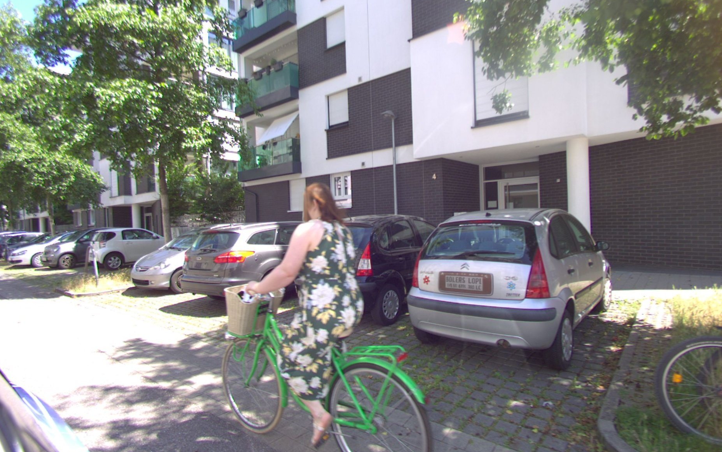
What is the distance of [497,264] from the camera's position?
3.66 meters

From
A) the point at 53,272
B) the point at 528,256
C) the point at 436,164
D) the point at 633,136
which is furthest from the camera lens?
the point at 53,272

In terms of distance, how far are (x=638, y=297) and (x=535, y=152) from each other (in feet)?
19.6

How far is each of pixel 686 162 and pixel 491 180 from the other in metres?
5.35

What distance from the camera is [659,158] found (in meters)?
9.03

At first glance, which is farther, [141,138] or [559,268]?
[141,138]

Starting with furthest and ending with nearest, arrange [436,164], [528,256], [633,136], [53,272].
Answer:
[53,272]
[436,164]
[633,136]
[528,256]

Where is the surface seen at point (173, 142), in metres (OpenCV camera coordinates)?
(-5.36, -2.32, 10.99)

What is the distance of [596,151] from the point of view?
33.5 ft

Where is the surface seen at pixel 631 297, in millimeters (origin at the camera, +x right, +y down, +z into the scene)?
(4143, 1060, 5999)

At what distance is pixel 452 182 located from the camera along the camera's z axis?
11.9 m

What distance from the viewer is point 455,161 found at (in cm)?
1207

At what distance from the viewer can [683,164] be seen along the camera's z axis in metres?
8.63

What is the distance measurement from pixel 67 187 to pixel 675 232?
2287cm

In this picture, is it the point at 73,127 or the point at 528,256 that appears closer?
the point at 528,256

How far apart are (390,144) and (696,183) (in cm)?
763

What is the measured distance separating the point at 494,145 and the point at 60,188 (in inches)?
744

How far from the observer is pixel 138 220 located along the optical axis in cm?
2664

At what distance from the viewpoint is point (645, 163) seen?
30.5ft

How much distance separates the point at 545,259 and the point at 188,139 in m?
9.32

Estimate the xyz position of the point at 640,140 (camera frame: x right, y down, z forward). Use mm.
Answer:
(6678, -1978, 9351)

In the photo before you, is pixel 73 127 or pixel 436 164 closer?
pixel 73 127

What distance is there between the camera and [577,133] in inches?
343
